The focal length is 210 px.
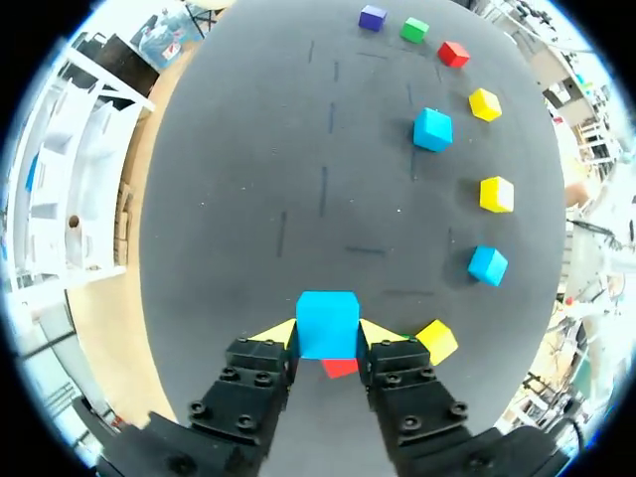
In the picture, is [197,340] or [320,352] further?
[197,340]

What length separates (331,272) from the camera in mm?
186

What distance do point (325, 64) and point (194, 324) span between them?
328 millimetres

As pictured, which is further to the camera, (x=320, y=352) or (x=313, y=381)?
(x=313, y=381)

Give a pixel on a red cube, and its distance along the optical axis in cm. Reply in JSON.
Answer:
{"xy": [340, 369], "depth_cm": 16.1}

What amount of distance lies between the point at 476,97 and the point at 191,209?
35.5 centimetres

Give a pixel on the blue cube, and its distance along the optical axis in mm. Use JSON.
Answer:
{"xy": [328, 318], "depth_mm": 97}

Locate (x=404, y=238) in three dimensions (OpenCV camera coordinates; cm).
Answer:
(7.2, -0.4, 18.6)

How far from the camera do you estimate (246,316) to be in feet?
0.614

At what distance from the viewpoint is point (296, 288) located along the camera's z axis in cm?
18.7

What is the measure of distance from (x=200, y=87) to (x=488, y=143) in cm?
36.6

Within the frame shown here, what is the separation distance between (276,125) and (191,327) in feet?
0.770

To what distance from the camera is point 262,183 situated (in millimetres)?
180

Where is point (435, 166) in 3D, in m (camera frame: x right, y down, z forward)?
(0.110, -0.078, 0.182)

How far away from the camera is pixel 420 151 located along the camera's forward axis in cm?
18.1

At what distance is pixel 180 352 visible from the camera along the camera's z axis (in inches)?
7.38

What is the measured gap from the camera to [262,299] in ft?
0.612

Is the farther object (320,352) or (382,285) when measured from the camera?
(382,285)

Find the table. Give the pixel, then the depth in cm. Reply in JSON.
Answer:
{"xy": [249, 199], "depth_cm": 18.1}

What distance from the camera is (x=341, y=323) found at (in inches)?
3.80
